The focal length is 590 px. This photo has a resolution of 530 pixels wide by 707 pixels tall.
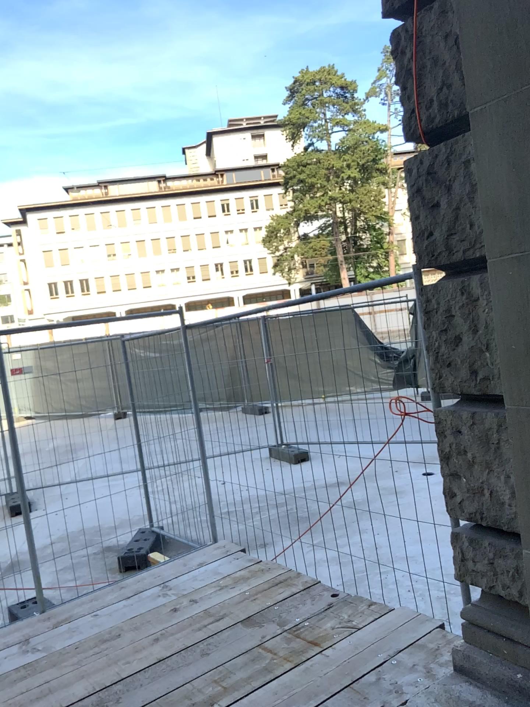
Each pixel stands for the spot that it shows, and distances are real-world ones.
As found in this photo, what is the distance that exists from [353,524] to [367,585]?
90 cm

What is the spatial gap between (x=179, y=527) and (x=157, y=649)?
2.04 metres

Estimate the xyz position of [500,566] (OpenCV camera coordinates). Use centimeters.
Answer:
(89, 83, 222)

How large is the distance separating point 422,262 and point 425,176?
33 centimetres

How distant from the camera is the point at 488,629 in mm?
2305

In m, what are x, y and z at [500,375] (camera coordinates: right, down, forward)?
(0.80, 0.10, 2.01)

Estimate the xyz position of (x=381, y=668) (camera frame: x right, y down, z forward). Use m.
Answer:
(0.50, 1.38, 2.53)

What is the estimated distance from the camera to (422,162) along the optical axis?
7.39 ft

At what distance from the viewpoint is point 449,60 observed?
207cm

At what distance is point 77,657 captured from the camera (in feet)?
9.79

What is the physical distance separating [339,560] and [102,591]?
171 centimetres

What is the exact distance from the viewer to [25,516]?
146 inches

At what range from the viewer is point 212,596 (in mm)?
3443

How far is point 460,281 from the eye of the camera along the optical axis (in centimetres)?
219

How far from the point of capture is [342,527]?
486 cm

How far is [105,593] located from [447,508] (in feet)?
7.73

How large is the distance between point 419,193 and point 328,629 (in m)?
2.10

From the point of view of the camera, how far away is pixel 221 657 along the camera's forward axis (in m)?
2.79
